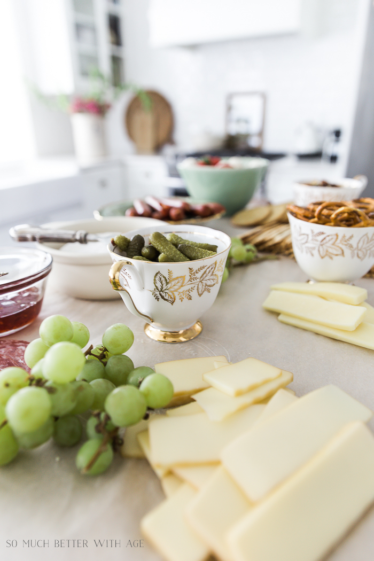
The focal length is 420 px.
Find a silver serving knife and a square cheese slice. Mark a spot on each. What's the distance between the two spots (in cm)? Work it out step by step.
Silver serving knife: at (57, 235), depth ≈ 43.7 cm
Square cheese slice: at (195, 437), depth ≈ 25.1 cm
Offset across the image ≈ 19.7 cm
Depth offset = 43.7 - 25.1 = 18.6 cm
Distance = √(offset across the image² + depth offset²) = √(19.7² + 18.6²) = 27.1 cm
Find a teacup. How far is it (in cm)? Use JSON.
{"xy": [171, 283], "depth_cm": 32.1}
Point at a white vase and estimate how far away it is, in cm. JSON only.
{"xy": [88, 138], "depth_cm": 164.5}
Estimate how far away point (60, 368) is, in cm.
25.2
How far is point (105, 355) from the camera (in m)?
0.311
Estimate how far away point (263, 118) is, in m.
1.644
